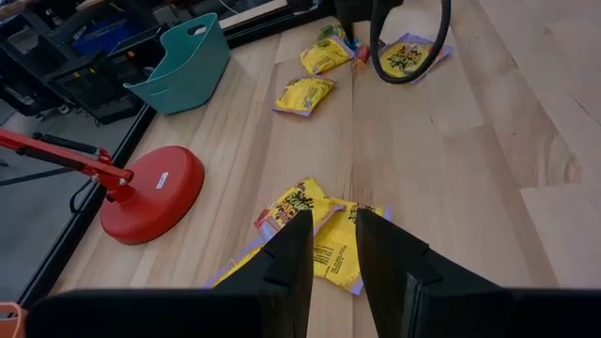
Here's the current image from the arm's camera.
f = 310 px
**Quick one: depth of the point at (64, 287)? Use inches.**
14.7 inches

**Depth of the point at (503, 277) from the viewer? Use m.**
0.214 metres

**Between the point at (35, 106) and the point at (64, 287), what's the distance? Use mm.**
4108 millimetres

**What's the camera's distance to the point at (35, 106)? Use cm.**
335.7 centimetres

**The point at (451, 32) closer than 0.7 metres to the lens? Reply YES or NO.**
YES

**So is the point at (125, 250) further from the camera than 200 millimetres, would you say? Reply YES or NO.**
YES

